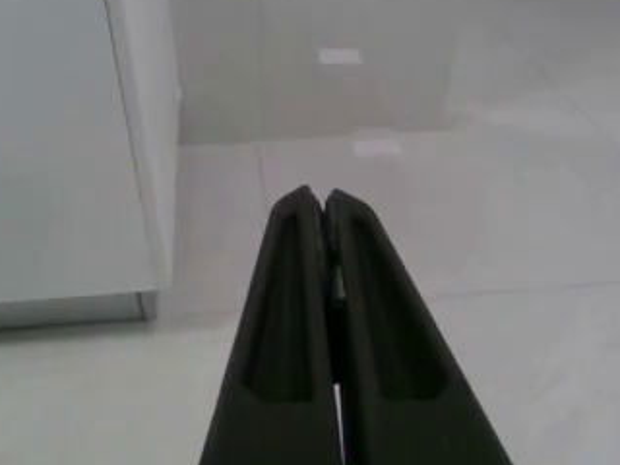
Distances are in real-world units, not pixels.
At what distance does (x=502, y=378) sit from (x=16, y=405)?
2.284 feet

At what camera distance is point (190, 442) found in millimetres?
831

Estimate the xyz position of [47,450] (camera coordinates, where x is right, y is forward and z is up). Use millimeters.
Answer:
(-351, 812, -291)

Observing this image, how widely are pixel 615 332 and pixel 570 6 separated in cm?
112.4

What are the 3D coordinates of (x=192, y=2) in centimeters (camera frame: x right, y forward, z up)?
(-23.2, 120.6, 44.8)

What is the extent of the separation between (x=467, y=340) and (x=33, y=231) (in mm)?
643

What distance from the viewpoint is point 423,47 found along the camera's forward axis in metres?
1.35

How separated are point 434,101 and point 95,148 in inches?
36.01

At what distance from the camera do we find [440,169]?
4.138 ft

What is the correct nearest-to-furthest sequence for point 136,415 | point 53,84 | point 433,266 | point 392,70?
1. point 53,84
2. point 136,415
3. point 433,266
4. point 392,70

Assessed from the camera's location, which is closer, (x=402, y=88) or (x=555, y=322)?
(x=555, y=322)

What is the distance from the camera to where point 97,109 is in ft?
2.25

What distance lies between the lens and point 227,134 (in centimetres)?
139.5

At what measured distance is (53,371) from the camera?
2.940 feet

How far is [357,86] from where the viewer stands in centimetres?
138.4

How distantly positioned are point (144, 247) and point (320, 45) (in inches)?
26.75

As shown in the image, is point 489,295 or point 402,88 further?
point 402,88

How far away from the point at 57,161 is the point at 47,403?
359mm

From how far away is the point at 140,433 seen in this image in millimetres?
836

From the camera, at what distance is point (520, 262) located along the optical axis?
1.09 meters

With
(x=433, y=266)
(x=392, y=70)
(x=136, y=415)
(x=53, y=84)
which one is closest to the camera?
(x=53, y=84)

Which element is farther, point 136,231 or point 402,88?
point 402,88

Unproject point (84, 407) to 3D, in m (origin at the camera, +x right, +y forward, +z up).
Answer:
(-0.318, 0.859, -0.247)
